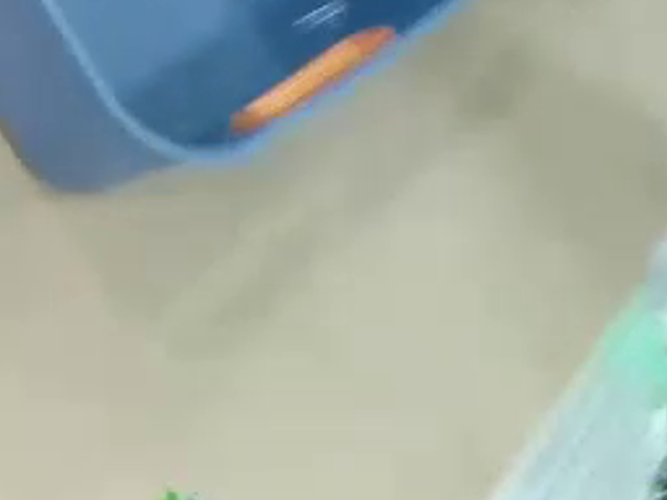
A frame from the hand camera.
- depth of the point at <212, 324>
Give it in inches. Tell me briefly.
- The point at <212, 324> lies at roughly 15.5 in from the camera.
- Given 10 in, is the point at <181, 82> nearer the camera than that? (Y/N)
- N.
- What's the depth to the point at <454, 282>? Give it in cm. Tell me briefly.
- The point at <454, 282> lies at roughly 48.1 cm from the camera.
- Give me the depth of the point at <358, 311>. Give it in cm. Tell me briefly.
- From the viewpoint of this photo, the point at <358, 311> is 44.1 cm away.
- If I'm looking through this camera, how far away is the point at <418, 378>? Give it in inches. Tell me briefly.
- From the lens, the point at <418, 378> is about 18.1 in away.
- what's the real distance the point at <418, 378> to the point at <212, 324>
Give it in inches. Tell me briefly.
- The estimated distance from the point at <212, 324> to the point at <418, 378> is 4.6 in.
